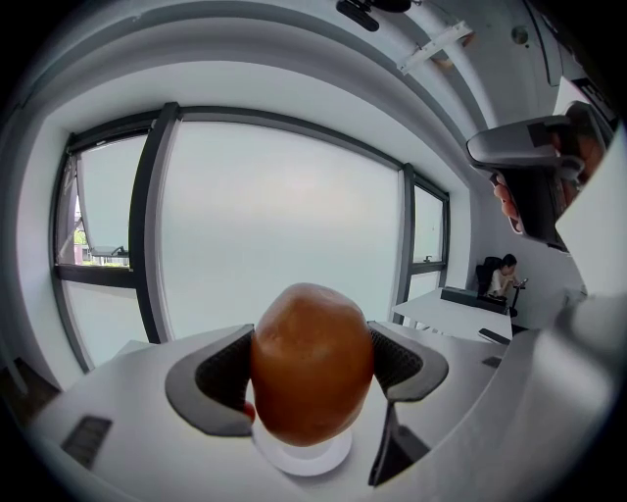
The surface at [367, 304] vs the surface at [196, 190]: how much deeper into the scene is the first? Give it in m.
0.50
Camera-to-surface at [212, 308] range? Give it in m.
0.63
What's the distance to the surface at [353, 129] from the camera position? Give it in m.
0.71
